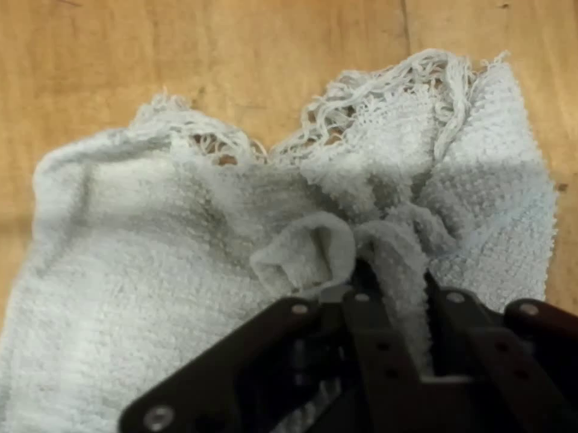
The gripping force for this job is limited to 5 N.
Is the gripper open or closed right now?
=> Closed, pinching the fabric
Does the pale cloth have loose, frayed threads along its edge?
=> Yes, it's frayed.
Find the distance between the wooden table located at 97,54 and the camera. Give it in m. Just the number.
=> 0.177
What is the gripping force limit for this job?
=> The gripping force limit is 5 N.
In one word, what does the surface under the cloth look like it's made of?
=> Wood
